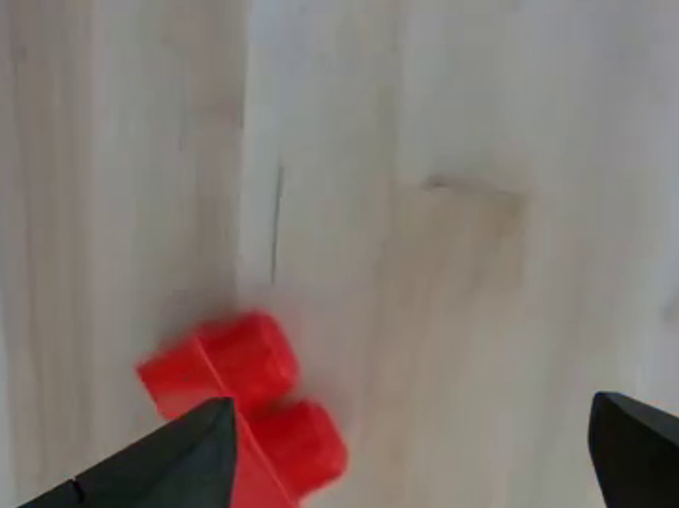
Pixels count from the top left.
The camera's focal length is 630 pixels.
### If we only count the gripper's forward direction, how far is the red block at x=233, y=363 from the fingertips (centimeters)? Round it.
About 6 cm, forward only.

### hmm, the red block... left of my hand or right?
The answer is left.

